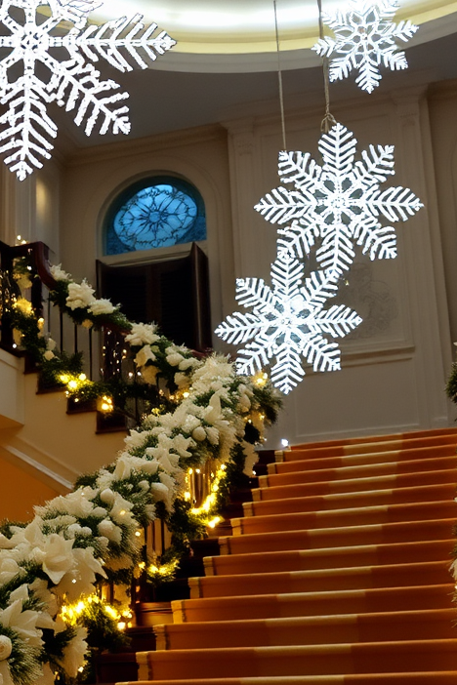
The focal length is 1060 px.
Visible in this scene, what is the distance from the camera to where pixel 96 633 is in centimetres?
542

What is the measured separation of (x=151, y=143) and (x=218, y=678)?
9631 mm

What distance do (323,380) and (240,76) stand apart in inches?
141

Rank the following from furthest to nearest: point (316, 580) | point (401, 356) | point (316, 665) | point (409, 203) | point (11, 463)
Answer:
point (401, 356), point (11, 463), point (409, 203), point (316, 580), point (316, 665)

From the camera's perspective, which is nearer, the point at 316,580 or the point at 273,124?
the point at 316,580

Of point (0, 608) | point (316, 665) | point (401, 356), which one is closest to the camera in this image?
point (0, 608)

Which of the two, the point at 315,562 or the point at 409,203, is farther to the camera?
the point at 409,203

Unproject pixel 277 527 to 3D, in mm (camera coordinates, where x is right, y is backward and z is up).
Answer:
(333, -7198, -1262)

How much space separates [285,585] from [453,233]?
7.36 metres

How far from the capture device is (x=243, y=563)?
6460 mm

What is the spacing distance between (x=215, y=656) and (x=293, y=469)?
11.8ft

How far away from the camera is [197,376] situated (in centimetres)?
856

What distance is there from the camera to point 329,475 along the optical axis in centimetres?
824

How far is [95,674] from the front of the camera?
17.4 ft

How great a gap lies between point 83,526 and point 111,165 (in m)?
9.39

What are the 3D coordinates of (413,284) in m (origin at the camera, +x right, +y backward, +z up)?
(2.09, -12.11, 0.65)

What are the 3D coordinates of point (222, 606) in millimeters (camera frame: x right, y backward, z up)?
(-36, -5813, -1461)

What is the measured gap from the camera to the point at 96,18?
1184 cm

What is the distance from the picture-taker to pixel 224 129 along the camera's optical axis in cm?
1329

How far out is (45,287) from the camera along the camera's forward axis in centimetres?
965

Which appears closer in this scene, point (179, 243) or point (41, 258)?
point (41, 258)

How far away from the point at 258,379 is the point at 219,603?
341 cm

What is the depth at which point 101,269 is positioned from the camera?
13.1 meters
